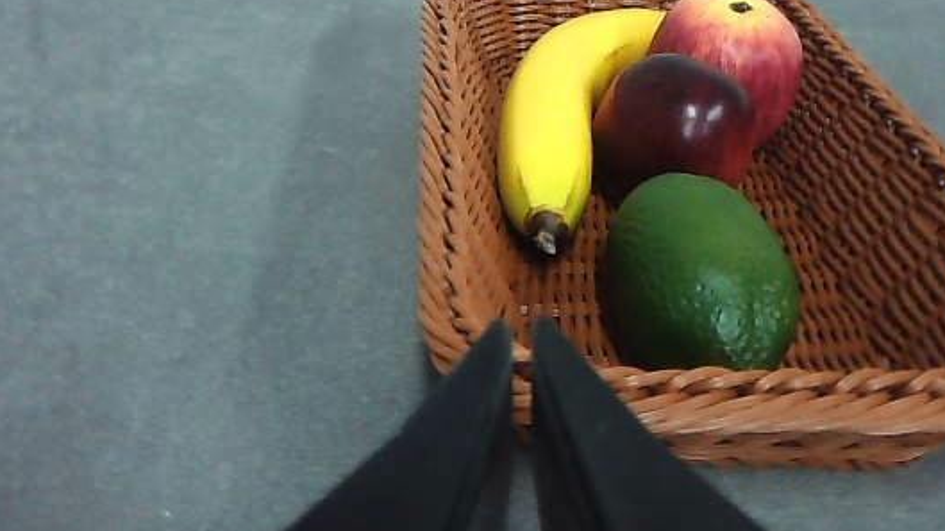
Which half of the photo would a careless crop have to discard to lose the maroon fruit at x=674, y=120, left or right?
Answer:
right
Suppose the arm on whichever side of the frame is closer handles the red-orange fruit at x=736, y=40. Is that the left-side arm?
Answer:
no
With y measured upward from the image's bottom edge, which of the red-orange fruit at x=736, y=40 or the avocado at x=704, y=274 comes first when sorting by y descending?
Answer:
the red-orange fruit
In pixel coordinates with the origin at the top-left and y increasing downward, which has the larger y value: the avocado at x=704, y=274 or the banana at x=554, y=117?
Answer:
the avocado
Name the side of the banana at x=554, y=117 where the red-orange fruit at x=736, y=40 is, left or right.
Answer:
right
